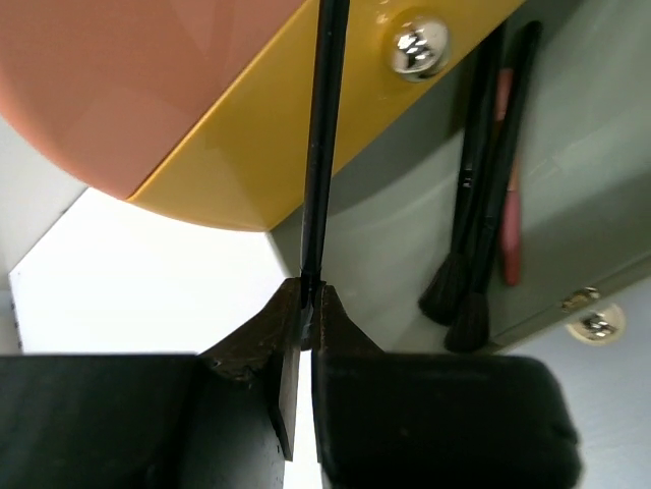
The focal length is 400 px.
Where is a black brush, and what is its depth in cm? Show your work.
Location: (449, 285)
Endpoints: (436, 321), (504, 32)
Span in the image = √((504 − 436)² + (321 − 32)²) = 297 px
Actual span ≈ 15.9 cm
Distance = focal length × actual span / span in the image = 400 × 15.9 / 297 = 21.4 cm
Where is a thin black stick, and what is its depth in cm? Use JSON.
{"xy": [327, 35], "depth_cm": 9.8}
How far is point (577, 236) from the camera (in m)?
0.206
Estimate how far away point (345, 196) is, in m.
0.242
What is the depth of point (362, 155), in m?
0.245
